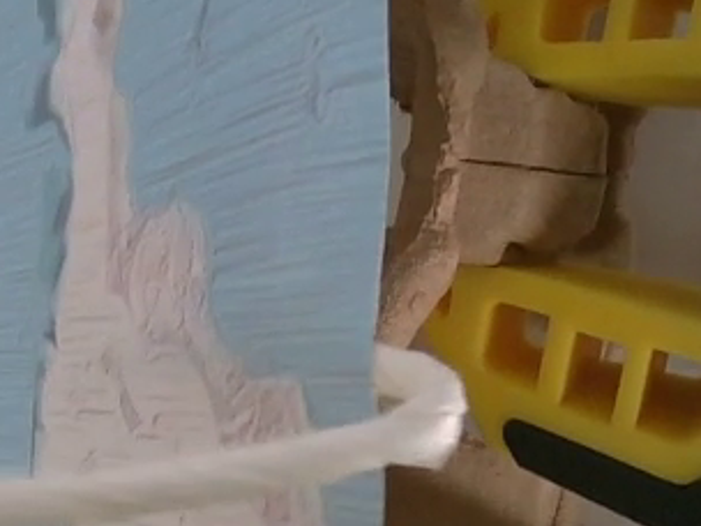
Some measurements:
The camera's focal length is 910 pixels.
### Find out if the spot at pixel (510, 333) is farther than 28 cm from the camera
no

### The spot at pixel (579, 430) is how far from the camera? I need it in cm. Digits only.
11.9

### Quick one: depth of the spot at pixel (697, 68)? I need it in cm. Digits only.
11.1

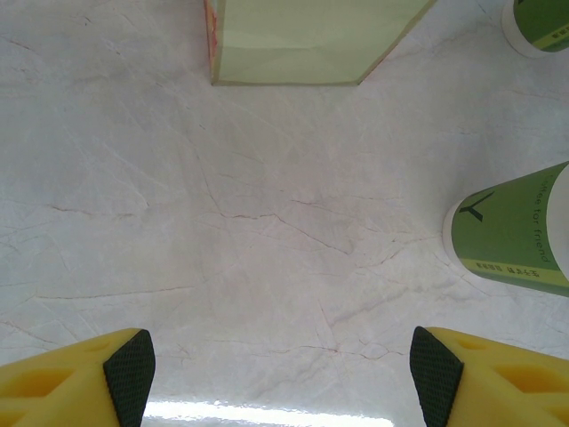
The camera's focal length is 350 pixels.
### Find out if the spot at pixel (286, 250) is farther than 20 cm from the camera
yes

### The spot at pixel (298, 26) is how far from the camera? I need it in cm. Digits only.
17.9

### Quick one: depth of the spot at pixel (437, 71)? I need it in cm. Digits only.
28.1

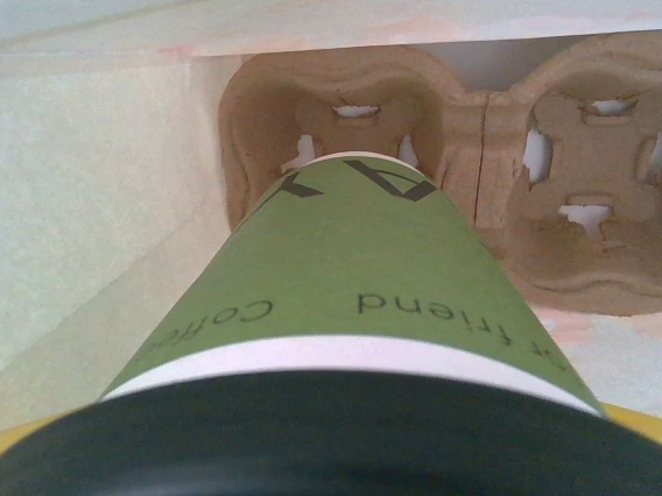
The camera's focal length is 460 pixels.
### Find out if the spot at pixel (508, 47) is farther than 10 cm from the camera
yes

### The spot at pixel (415, 149) is how far from the camera? I need it in cm. Digits only.
22.4

### Quick one: depth of the spot at pixel (22, 134)? I need it in cm. Digits only.
25.2

